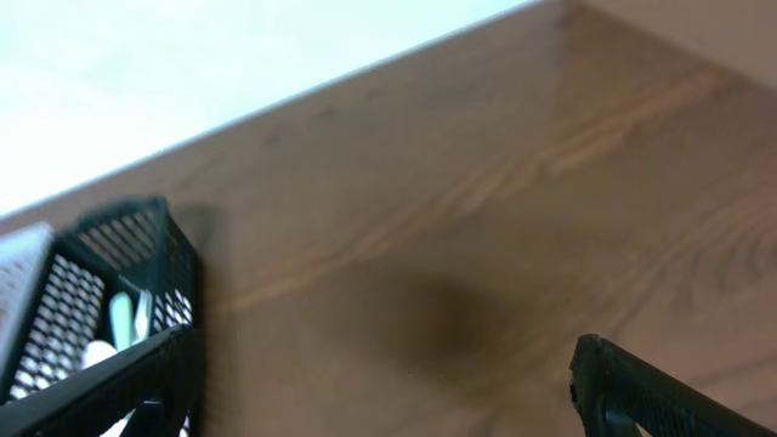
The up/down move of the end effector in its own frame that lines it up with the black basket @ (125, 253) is 145 mm down.
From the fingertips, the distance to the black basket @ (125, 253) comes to 443 mm.
